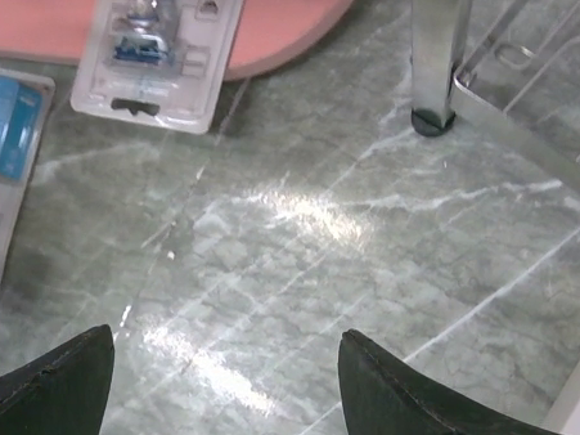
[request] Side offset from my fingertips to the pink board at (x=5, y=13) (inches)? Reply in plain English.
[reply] Relative to the jaws, the side-to-side position of the pink board at (x=5, y=13) is 6.5 inches to the left.
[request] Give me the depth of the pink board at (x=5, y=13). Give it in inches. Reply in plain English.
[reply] Looking through the camera, the pink board at (x=5, y=13) is about 14.2 inches away.
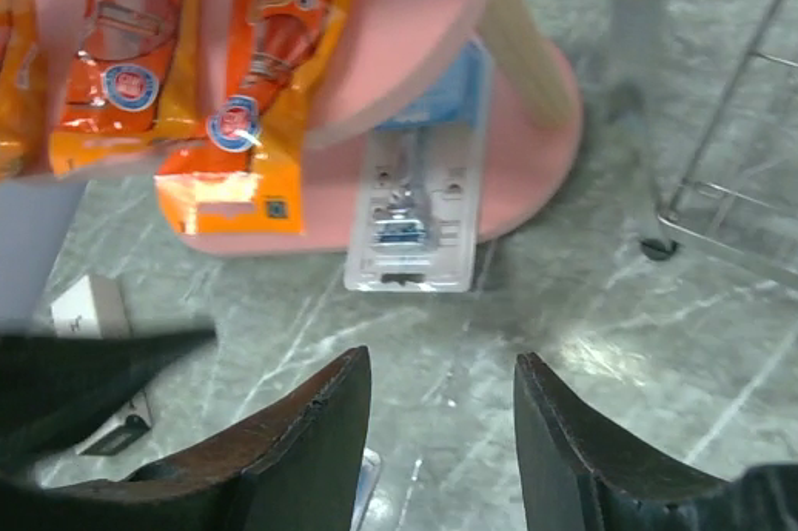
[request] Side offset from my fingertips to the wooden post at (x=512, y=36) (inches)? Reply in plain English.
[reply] Relative to the jaws, the side-to-side position of the wooden post at (x=512, y=36) is 1.3 inches to the right.
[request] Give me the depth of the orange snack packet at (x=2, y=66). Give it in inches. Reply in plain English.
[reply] Looking through the camera, the orange snack packet at (x=2, y=66) is about 14.1 inches away.
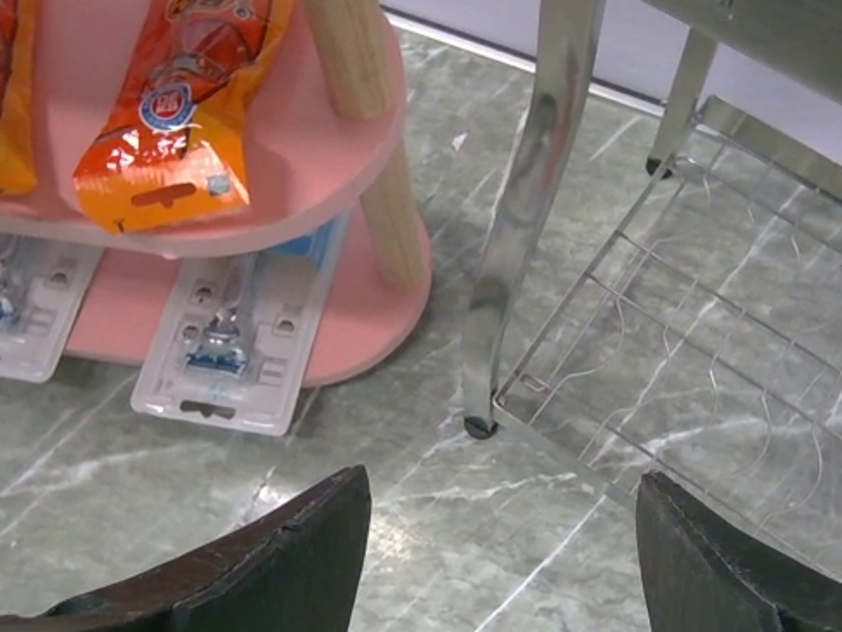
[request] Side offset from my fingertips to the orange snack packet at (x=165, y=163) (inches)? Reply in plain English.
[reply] Relative to the jaws, the side-to-side position of the orange snack packet at (x=165, y=163) is 5.5 inches to the left.
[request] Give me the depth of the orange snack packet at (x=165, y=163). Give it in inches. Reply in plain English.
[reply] Looking through the camera, the orange snack packet at (x=165, y=163) is about 10.8 inches away.
